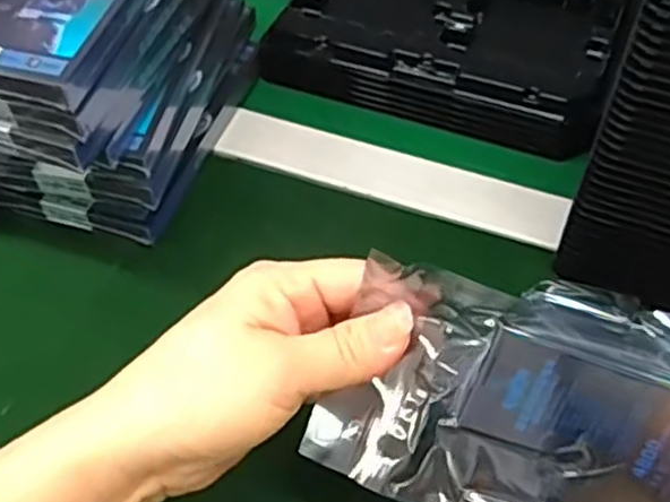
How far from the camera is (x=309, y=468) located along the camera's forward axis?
34.6 centimetres

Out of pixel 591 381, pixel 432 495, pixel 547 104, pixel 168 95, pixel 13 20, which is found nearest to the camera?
pixel 591 381

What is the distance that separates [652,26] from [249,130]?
0.261 m

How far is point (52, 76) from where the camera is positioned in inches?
12.58

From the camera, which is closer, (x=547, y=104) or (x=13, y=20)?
(x=13, y=20)

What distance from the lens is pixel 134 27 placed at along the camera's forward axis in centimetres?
35.9

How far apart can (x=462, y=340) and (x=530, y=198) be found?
0.191m

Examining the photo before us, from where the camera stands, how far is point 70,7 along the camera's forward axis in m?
0.343

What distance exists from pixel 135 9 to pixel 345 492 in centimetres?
23.6

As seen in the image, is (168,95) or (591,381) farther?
(168,95)

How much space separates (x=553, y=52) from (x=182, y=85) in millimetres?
272

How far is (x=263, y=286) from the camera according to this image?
0.279 metres

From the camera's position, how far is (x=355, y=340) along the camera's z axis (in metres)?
0.271

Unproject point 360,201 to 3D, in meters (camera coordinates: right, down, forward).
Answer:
(0.015, -0.028, 0.445)

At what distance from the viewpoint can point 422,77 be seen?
475mm

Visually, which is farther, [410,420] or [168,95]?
[168,95]

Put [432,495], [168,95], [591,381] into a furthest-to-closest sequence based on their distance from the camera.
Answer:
1. [168,95]
2. [432,495]
3. [591,381]

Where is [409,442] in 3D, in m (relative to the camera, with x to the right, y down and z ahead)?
(0.027, 0.070, 0.285)

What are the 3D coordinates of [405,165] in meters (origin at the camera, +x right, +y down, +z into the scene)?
(0.043, -0.051, 0.462)

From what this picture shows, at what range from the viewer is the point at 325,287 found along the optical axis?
0.935 ft

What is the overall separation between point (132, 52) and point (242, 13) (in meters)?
0.146

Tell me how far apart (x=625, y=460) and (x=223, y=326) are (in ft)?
0.494

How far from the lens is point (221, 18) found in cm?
46.6
